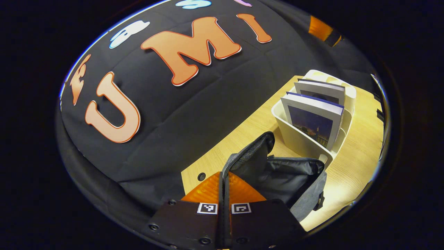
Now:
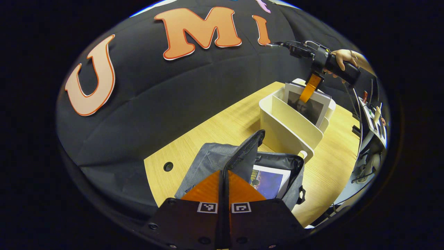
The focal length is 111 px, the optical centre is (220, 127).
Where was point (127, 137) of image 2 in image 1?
[162, 154]
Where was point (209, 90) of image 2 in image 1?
[227, 103]
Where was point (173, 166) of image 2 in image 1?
[206, 175]
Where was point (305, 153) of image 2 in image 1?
[325, 157]
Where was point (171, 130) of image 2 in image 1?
[201, 144]
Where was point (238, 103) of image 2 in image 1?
[261, 108]
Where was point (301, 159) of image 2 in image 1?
[322, 163]
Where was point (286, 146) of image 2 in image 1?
[307, 150]
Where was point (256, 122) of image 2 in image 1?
[280, 126]
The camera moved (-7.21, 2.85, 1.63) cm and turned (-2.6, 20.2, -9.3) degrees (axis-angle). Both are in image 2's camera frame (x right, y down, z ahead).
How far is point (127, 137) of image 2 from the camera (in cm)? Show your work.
Match in image 1: (162, 154)
Lens distortion: too large to triangulate
Estimated depth ≈ 35.3 cm
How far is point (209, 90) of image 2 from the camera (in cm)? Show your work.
Match in image 1: (227, 103)
Lens distortion: too large to triangulate
Estimated depth ≈ 48.3 cm
